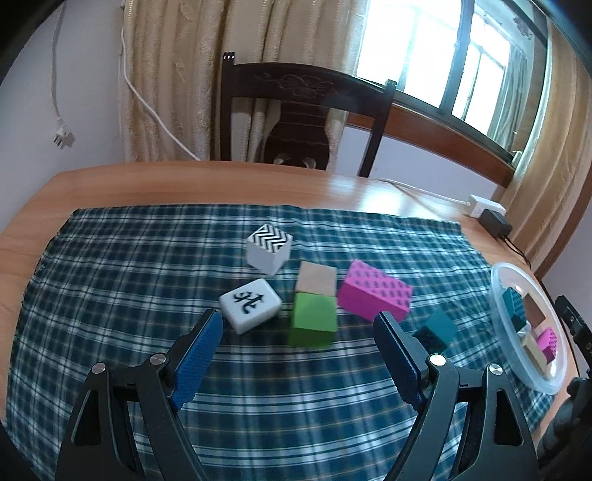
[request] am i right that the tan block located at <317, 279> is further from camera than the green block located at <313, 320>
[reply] yes
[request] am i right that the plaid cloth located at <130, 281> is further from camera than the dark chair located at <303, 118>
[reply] no
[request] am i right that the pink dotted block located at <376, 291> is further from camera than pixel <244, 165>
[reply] no
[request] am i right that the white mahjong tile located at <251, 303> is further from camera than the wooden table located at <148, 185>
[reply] no
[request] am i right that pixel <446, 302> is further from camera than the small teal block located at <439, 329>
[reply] yes
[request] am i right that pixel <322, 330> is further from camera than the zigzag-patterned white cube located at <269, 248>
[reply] no
